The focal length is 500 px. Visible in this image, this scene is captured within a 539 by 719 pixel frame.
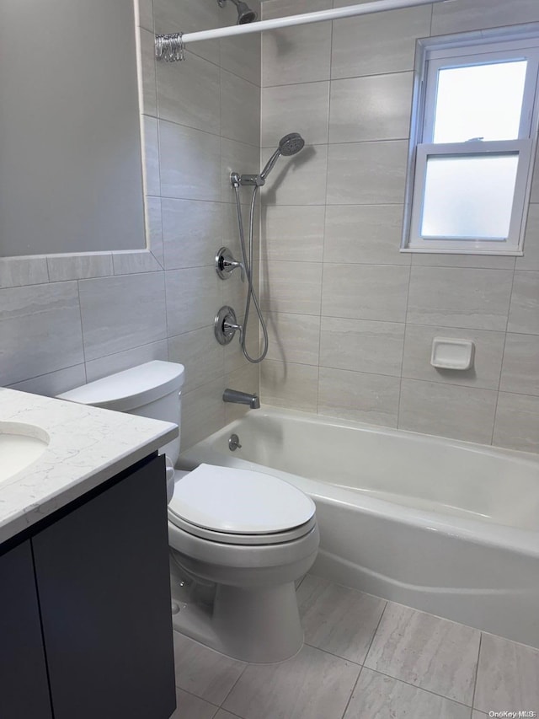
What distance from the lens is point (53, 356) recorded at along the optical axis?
4.56 feet

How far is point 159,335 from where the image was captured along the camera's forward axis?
5.95 ft

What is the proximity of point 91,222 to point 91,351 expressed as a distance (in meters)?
0.39

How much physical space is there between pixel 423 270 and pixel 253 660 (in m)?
1.59

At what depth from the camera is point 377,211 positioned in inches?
84.6

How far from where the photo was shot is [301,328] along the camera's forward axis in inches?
95.8

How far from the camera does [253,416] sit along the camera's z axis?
8.02ft

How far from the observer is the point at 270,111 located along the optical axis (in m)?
2.28

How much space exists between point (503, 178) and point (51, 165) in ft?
5.53

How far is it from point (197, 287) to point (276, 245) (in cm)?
58

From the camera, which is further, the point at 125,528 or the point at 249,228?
the point at 249,228

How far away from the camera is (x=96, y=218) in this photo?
1.50 m

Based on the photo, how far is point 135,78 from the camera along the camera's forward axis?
5.16 feet

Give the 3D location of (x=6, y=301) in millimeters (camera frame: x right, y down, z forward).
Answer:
(-654, -145, 1235)

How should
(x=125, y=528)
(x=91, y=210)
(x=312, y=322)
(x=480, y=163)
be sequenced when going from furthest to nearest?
(x=312, y=322)
(x=480, y=163)
(x=91, y=210)
(x=125, y=528)

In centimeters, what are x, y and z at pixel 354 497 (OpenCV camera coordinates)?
(30, 49, 175)

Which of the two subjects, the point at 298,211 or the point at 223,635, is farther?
the point at 298,211

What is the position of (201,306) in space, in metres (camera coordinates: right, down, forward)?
(-0.28, -0.22, 2.05)

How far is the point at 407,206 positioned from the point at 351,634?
1655 millimetres

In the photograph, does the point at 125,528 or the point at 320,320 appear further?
the point at 320,320

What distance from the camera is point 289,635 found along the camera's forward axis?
60.8 inches

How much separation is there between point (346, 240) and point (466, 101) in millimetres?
721

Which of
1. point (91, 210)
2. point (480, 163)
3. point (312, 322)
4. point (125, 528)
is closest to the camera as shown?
point (125, 528)
